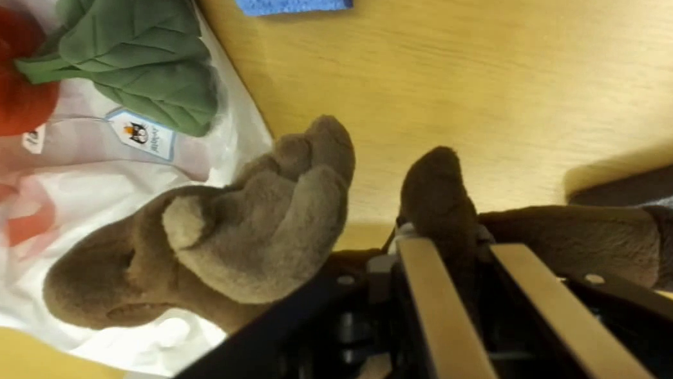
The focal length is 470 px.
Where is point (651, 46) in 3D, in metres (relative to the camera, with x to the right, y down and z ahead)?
(0.169, -0.077, 0.247)

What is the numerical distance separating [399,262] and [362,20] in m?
0.191

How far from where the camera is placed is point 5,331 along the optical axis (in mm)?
545

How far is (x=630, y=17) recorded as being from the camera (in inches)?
9.53

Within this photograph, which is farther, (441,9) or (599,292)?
(441,9)

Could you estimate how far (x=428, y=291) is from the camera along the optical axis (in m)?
0.106

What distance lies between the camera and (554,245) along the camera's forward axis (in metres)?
0.142

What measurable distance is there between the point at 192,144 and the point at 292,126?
73 millimetres

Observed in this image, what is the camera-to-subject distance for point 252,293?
0.446 feet

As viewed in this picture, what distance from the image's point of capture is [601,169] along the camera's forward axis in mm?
293

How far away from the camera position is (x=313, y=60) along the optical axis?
0.299 m

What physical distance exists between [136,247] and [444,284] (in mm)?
96

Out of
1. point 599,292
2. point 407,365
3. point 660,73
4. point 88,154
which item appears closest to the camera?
point 407,365

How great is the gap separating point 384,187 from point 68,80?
0.228 metres

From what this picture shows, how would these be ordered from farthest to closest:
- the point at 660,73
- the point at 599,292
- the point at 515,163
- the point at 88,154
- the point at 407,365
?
the point at 88,154 → the point at 515,163 → the point at 660,73 → the point at 599,292 → the point at 407,365

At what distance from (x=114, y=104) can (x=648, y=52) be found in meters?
0.333

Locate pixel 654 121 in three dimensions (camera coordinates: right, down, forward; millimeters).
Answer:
(185, -40, 268)

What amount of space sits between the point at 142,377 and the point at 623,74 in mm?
442

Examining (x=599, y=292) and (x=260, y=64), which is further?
(x=260, y=64)

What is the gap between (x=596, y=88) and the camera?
0.873 ft

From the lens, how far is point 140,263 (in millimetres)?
146

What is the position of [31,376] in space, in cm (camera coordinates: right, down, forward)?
(-37.4, 22.9, 59.6)

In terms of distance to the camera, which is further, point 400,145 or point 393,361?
point 400,145
